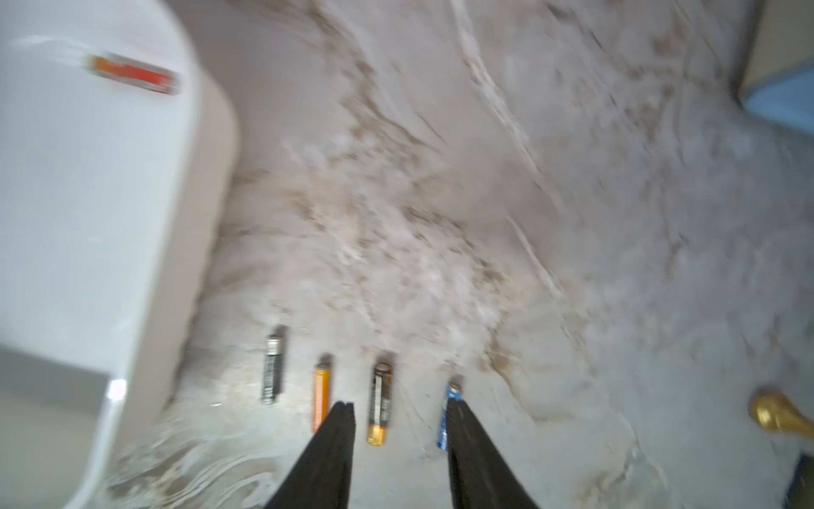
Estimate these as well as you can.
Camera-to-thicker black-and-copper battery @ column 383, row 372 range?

19.5 cm

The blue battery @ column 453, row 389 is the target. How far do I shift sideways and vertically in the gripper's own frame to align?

3.7 cm to the right and 8.7 cm down

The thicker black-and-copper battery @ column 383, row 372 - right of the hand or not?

nope

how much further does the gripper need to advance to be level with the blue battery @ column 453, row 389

8.2 cm

